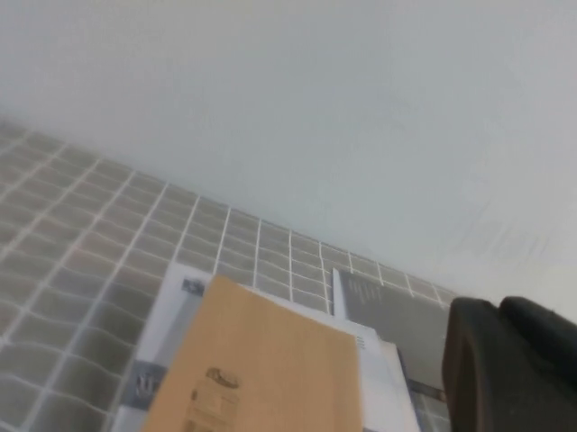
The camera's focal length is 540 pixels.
> Taking depth into account, what's the distance between pixel (96,360) and pixel (305,326)?
Options: 0.18 metres | 0.11 metres
0.18 metres
> More than 0.54 metres between the camera and pixel (349,243)?
Options: No | Yes
Yes
> Now determine: pixel (410,216) or pixel (305,326), which is farther from the camera?
Options: pixel (410,216) | pixel (305,326)
pixel (410,216)
> Can you tell how far pixel (267,386) is from the camera?
Options: 0.61 metres | 0.39 metres | 0.96 metres
0.39 metres
> Checking: how far is pixel (96,360) from my camera right now?
Options: 0.23 metres | 1.67 metres | 0.86 metres | 0.44 metres
0.44 metres
> For pixel (468,97) and pixel (241,344), which is farther from the camera?
Options: pixel (468,97) | pixel (241,344)
pixel (468,97)
> Distance between pixel (468,97) and pixel (410,216) please
Options: 0.13 metres | 0.19 metres | 0.27 metres
0.19 metres
> Work out how far pixel (241,344) is from pixel (267,386).
Options: 0.08 metres | 0.04 metres
0.04 metres
